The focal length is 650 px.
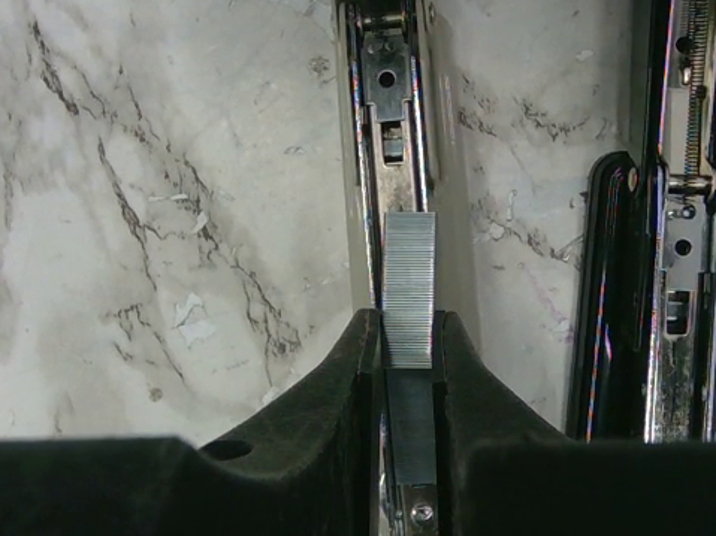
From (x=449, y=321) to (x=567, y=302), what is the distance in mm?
61

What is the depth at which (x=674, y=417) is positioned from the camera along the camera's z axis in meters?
0.149

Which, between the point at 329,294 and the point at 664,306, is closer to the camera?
the point at 664,306

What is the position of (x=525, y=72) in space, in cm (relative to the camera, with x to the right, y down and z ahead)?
(4.7, -5.5, 17.5)

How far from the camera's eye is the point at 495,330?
18.3 centimetres

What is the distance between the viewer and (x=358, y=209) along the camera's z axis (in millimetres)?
184

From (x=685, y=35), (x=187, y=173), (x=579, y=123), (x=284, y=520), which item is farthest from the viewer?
(x=187, y=173)

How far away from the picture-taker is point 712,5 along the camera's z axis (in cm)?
14.1

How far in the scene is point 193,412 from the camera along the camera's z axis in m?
0.204

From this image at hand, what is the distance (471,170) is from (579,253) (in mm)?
38

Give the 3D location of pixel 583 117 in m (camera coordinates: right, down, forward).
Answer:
(0.063, -0.042, 0.173)

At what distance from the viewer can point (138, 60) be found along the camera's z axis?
19.8 centimetres

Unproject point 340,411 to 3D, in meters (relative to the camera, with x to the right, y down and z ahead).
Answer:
(-0.002, 0.019, 0.088)

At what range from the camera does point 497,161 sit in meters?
0.179

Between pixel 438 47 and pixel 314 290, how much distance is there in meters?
0.078

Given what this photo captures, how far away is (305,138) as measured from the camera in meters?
0.189

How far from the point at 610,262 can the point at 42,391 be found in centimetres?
17.4

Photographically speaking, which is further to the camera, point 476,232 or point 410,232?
point 476,232

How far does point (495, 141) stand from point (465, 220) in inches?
0.94

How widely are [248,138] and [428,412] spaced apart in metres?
0.096

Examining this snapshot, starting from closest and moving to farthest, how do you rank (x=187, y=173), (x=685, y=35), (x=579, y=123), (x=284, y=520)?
1. (x=284, y=520)
2. (x=685, y=35)
3. (x=579, y=123)
4. (x=187, y=173)

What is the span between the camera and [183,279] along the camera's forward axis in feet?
0.659

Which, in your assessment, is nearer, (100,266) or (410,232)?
(410,232)
